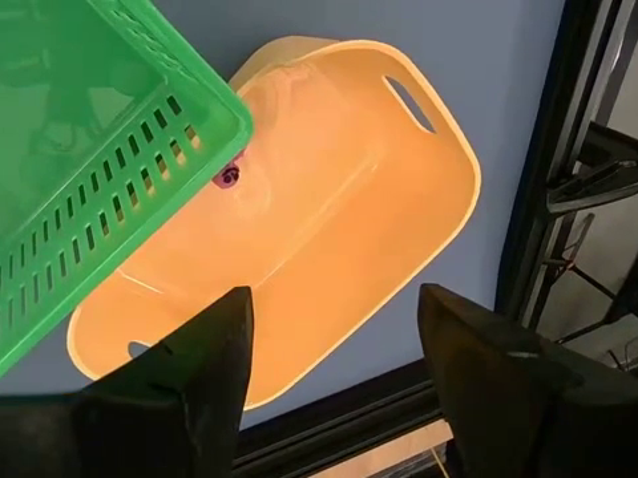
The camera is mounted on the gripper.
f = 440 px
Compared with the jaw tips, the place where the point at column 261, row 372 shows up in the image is lower.
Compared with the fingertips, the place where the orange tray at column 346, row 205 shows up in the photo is higher.
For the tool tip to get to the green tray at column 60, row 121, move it 9.6 cm to the left, 4.0 cm up and 6.7 cm forward.
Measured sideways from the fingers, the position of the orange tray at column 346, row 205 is 1.6 cm to the right.
